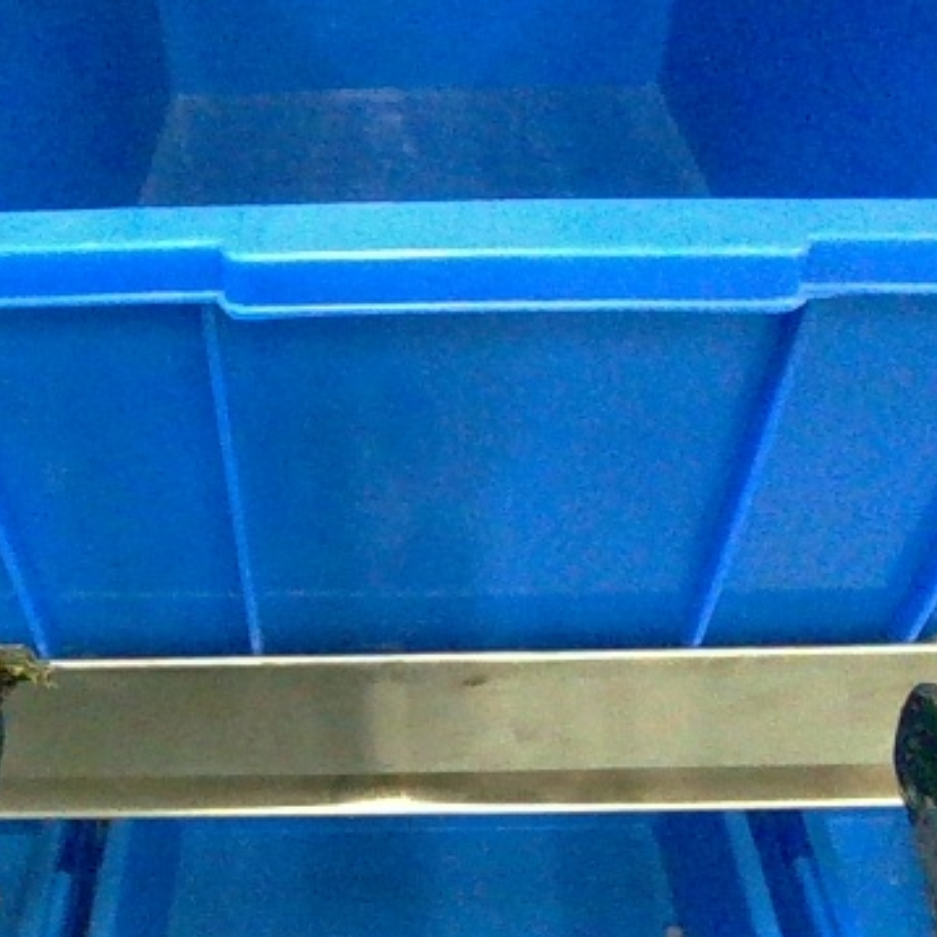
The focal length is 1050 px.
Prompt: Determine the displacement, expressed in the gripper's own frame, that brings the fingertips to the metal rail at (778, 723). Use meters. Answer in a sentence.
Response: The hand-frame displacement from the fingertips to the metal rail at (778, 723) is 0.115 m right, 0.149 m down and 0.154 m forward.

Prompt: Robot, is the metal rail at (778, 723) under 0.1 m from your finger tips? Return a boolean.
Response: false

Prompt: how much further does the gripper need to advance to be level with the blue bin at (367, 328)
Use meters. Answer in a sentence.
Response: Counting only the direction the gripper points, the blue bin at (367, 328) is ahead of the jaw tips by 0.140 m.

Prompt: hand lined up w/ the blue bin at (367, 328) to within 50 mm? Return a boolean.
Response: true

